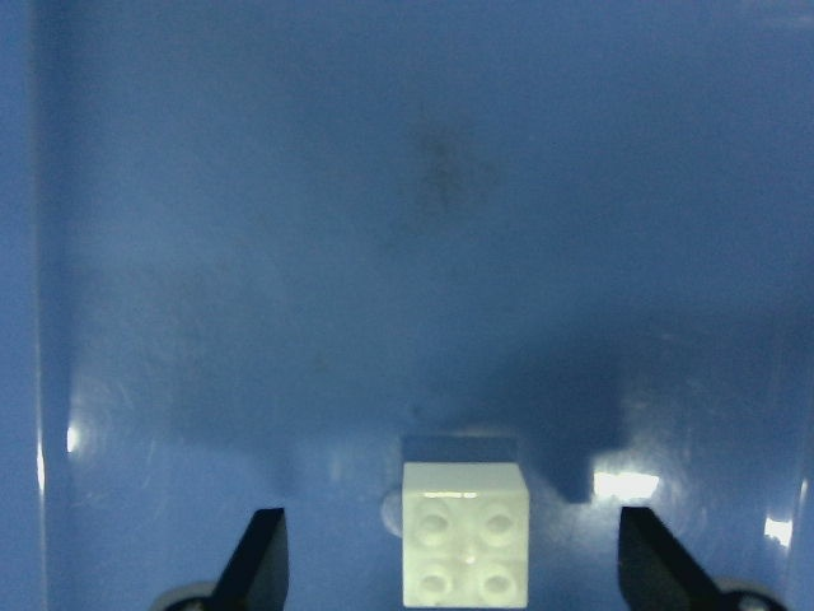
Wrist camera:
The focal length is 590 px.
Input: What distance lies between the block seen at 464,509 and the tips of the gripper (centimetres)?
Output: 1.1 centimetres.
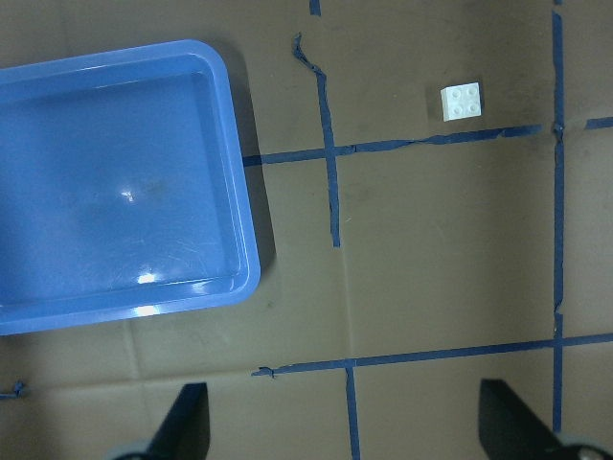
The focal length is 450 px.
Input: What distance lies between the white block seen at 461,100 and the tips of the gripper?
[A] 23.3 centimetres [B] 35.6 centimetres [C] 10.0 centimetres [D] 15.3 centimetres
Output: B
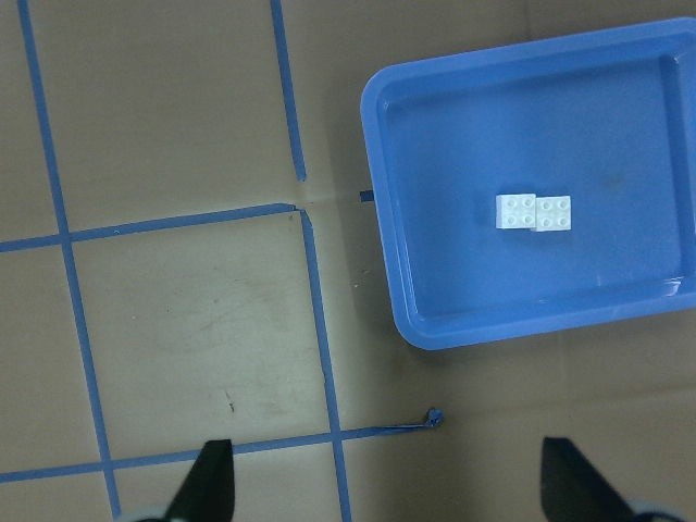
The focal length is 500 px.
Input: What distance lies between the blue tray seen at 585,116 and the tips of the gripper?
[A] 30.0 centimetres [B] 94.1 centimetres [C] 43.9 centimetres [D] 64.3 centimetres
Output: C
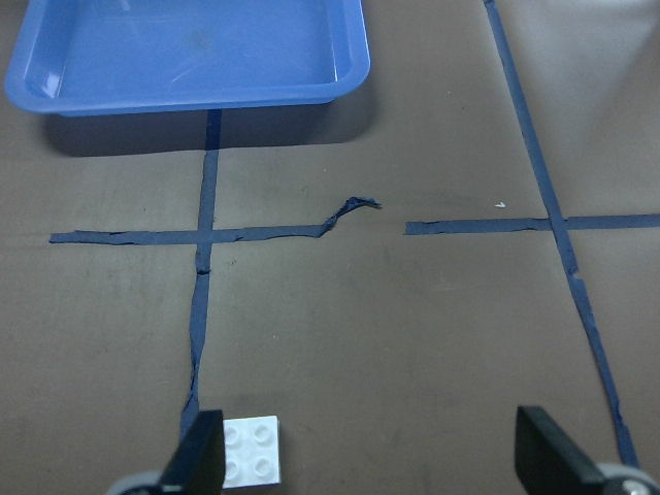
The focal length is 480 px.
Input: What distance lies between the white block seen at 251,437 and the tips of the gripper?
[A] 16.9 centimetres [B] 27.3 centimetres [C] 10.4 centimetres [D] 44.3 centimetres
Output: C
